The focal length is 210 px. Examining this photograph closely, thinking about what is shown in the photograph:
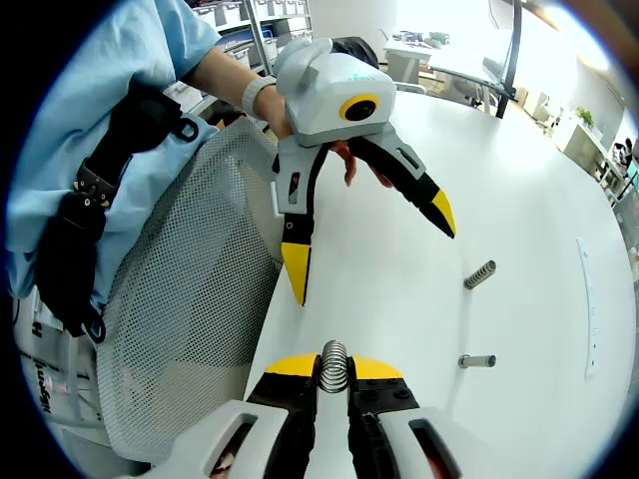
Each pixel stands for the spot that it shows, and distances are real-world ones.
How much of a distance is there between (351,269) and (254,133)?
21.7cm

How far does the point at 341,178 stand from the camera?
32.0 centimetres

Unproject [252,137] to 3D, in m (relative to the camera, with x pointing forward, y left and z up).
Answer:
(0.231, 0.100, 0.153)

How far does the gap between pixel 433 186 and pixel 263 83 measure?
0.708 feet

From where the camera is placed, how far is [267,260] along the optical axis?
0.296m

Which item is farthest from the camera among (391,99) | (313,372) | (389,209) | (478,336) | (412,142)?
(412,142)

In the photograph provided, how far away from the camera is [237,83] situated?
0.589ft

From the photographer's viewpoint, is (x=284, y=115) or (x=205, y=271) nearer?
(x=284, y=115)

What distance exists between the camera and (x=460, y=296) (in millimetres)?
218

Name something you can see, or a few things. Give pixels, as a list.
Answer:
- grey mesh chair (191, 300)

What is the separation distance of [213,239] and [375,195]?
9.08 inches

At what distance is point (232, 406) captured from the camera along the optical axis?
53 mm

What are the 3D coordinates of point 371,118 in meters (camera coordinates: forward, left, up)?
(0.129, -0.031, 0.099)

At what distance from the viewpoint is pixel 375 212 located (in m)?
0.284

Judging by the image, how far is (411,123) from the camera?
1.264ft

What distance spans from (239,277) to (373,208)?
206mm

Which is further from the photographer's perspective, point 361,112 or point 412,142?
point 412,142

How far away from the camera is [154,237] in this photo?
16.6cm
